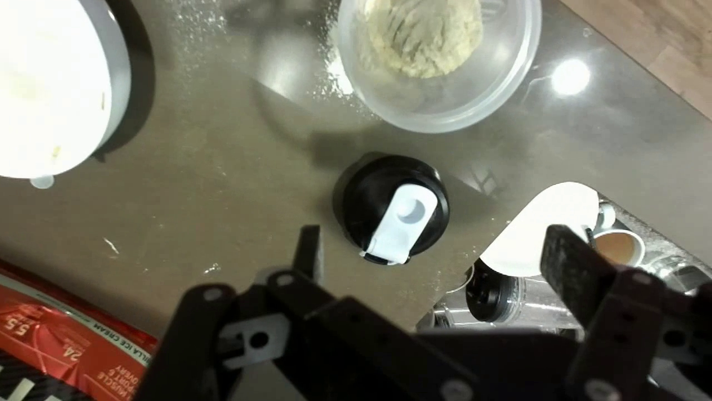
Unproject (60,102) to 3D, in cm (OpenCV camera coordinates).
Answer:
(-20.5, -6.8, 28.1)

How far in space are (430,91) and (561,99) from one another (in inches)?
5.25

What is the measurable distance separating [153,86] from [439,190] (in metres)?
0.248

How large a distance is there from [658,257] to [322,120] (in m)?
0.489

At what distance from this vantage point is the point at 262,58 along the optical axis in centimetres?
31.5

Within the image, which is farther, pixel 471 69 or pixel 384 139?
pixel 384 139

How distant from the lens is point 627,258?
54.6cm

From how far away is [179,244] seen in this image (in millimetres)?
400

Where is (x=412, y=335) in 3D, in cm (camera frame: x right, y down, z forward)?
(1.2, 3.0, 9.2)

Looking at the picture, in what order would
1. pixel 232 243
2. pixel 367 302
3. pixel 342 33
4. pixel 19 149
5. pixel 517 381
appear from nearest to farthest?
pixel 517 381 < pixel 342 33 < pixel 19 149 < pixel 232 243 < pixel 367 302

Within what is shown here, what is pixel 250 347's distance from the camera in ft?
0.376

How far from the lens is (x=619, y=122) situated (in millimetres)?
334

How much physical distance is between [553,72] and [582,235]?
0.904 ft

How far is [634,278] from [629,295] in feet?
0.037

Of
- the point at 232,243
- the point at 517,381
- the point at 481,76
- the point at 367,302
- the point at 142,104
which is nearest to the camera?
the point at 517,381

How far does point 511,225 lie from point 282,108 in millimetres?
258

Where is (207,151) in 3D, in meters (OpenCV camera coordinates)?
(-0.131, -0.043, 0.352)

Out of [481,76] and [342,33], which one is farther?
[481,76]

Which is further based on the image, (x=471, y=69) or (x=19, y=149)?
(x=19, y=149)

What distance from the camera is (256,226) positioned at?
38.8 cm

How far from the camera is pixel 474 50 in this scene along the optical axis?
253 mm

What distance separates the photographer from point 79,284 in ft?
1.398

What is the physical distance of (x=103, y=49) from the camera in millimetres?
251
